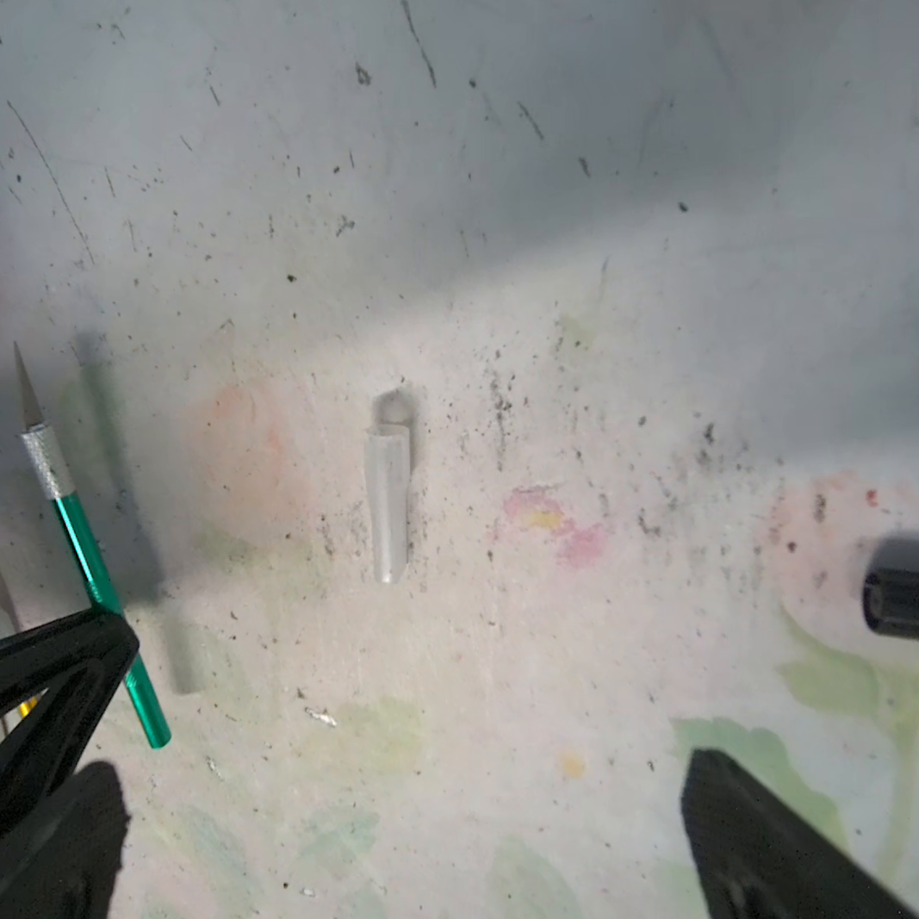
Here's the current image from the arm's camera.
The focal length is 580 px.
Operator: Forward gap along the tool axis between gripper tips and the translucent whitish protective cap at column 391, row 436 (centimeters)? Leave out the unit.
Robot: 8.5
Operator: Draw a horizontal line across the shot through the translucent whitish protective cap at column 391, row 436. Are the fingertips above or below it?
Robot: below
